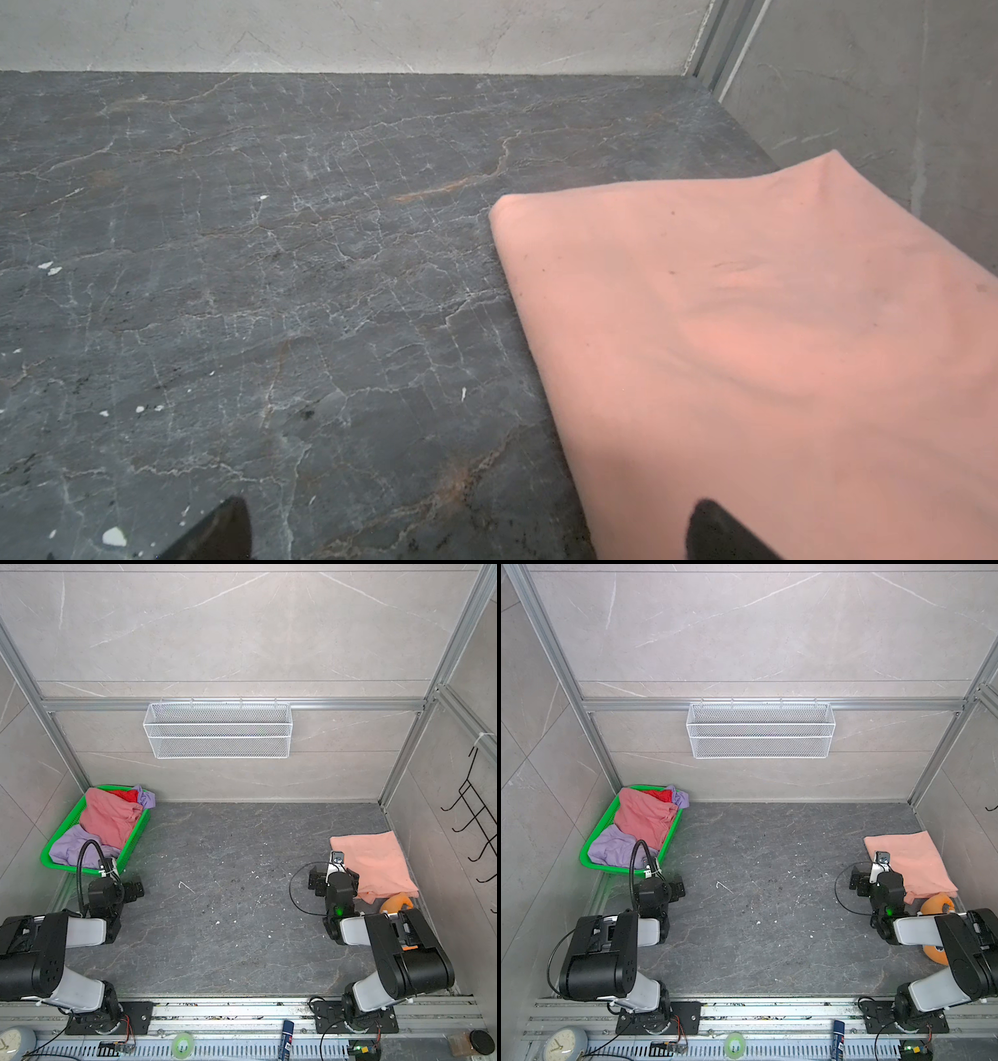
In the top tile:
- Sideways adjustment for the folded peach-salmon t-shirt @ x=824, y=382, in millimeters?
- right: 155 mm
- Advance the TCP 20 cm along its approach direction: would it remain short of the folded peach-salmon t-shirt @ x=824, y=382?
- no
